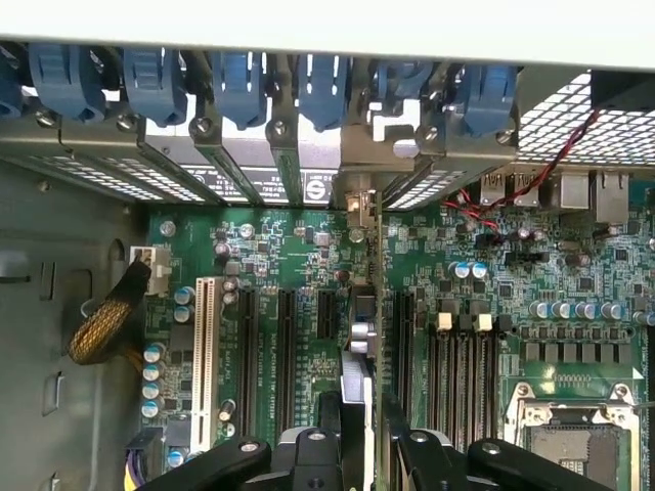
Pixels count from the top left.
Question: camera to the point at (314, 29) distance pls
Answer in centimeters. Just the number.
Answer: 6.6

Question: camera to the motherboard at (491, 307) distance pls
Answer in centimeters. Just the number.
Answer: 21.9

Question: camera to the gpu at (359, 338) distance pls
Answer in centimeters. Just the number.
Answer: 14.0

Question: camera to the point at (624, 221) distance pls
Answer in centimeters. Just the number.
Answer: 19.4

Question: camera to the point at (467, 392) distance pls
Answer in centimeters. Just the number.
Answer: 21.4

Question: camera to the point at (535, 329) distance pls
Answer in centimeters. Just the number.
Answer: 21.9

